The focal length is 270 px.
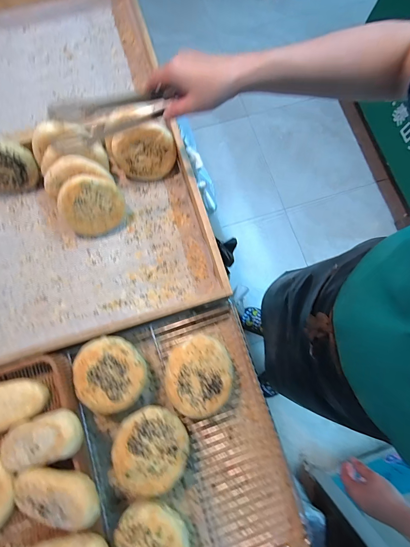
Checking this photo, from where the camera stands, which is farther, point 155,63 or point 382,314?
point 155,63

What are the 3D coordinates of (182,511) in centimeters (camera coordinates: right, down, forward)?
(-3.8, 40.7, 47.5)

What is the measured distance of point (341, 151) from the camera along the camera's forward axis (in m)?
1.624

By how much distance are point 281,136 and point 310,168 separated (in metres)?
0.297

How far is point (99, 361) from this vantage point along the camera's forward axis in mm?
439

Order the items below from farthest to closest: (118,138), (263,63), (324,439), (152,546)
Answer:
(324,439)
(118,138)
(152,546)
(263,63)

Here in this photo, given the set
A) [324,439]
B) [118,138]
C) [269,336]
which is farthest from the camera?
[324,439]

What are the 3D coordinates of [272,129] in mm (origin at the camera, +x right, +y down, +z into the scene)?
(380, -811, 1529)

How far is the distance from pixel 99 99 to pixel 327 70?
533 mm

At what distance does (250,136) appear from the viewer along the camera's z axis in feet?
5.100

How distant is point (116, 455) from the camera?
421 mm

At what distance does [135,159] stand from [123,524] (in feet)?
1.984

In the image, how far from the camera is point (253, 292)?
135.3cm

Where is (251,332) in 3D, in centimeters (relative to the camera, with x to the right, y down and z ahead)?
(22.4, 27.9, 130.5)

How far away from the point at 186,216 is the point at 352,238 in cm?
113.8

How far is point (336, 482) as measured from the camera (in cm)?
103.9

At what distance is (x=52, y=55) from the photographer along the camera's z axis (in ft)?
2.184

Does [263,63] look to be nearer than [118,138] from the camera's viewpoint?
Yes

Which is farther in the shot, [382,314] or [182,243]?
[182,243]

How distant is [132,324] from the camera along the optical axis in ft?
1.510

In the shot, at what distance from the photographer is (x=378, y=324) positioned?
0.866 feet

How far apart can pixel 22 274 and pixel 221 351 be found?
0.424 m

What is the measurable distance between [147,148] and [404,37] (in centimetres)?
40.8
